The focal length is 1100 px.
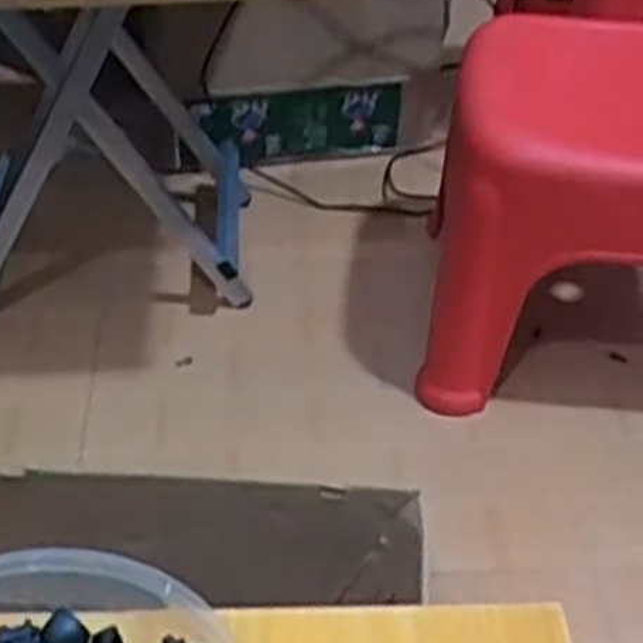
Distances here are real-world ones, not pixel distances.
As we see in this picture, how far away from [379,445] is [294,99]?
581 millimetres

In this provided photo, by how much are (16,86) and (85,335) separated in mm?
661

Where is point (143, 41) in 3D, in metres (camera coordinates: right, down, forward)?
(-0.236, -0.371, 1.424)

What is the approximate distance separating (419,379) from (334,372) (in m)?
0.123

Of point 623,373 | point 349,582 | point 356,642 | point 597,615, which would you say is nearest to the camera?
point 356,642

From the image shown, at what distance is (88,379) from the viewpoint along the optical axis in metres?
1.204

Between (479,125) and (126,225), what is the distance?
0.623 m

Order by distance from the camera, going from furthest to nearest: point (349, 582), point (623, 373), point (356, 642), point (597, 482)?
point (623, 373) → point (597, 482) → point (349, 582) → point (356, 642)

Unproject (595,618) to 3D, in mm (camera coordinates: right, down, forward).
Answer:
(242, 263, 1016)

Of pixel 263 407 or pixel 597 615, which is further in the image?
pixel 263 407

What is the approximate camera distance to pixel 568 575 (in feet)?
3.436

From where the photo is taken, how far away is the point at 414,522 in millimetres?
828

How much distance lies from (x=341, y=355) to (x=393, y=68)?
1.479 ft

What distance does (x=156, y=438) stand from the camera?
1162 mm

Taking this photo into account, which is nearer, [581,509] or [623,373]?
[581,509]

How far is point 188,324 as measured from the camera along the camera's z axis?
1.324 meters

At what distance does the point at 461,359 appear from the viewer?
1197mm

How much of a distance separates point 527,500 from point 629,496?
10.3 cm

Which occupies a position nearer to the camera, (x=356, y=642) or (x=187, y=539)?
(x=356, y=642)

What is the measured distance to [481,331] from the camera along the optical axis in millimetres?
1178

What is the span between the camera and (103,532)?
875 millimetres

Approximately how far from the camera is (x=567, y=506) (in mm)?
1119

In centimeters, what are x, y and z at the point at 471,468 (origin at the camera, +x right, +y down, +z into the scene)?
(15.1, 14.9, 114.4)
